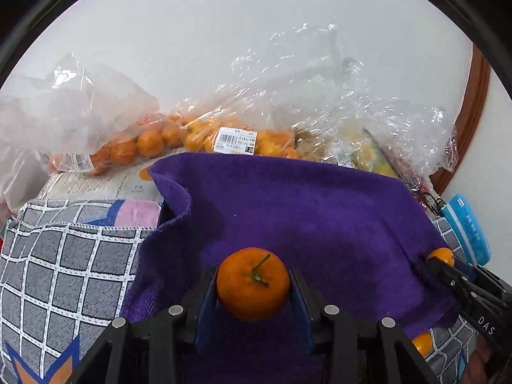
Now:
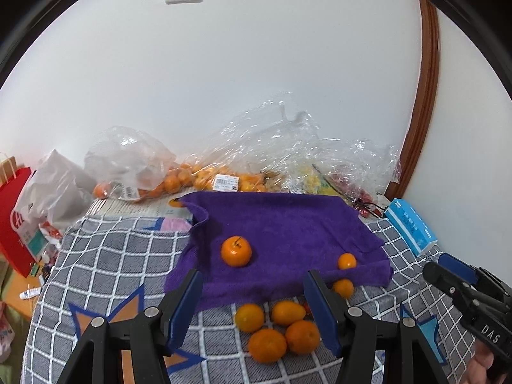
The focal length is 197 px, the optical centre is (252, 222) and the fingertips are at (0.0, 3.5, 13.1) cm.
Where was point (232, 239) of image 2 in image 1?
[244, 256]
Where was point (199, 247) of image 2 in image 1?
[172, 273]
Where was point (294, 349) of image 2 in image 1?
out of view
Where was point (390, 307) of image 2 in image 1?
[454, 356]
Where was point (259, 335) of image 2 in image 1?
out of view
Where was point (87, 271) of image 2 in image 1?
[17, 298]
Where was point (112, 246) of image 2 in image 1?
[43, 256]
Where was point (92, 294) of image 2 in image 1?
[24, 335]
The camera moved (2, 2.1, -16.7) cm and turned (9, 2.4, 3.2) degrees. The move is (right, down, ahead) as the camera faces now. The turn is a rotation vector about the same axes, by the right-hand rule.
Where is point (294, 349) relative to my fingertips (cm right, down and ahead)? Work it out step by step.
In image 1: out of view, so can't triangulate
Estimated depth ≈ 18.0 cm
Right of the camera ≈ 4.6 cm
Down from the camera ≈ 13.9 cm
From the fingertips = (right, down, depth) - fingertips = (4.6, 13.9, 18.0) - (0.0, 3.5, 13.1) = (4.6, 10.4, 4.9) cm
Would the fingertips close on that exact spot? no
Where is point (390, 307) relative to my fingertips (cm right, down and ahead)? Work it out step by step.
In image 1: (454, 356)
Lens distortion: too large to triangulate
Estimated depth ≈ 24.0 cm
Right of the camera ≈ 22.3 cm
Down from the camera ≈ 13.7 cm
From the fingertips = (right, down, depth) - fingertips = (22.3, 13.7, 24.0) - (0.0, 3.5, 13.1) = (22.3, 10.2, 10.9) cm
Would the fingertips close on that exact spot? no
